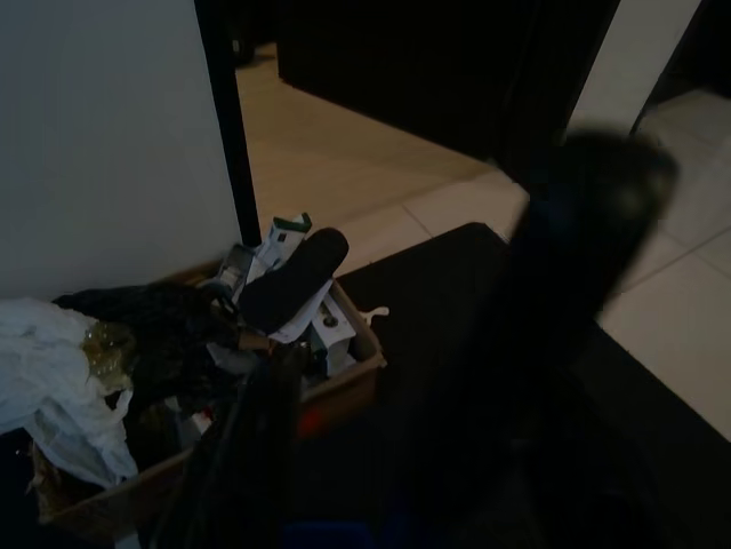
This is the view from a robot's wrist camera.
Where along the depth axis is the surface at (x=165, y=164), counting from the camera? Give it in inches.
23.4 inches
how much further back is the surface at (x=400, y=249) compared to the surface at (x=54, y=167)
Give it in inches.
22.2 inches
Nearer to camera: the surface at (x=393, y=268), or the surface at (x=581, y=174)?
the surface at (x=581, y=174)
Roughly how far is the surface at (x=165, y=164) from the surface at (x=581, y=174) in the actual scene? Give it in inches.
23.5 inches
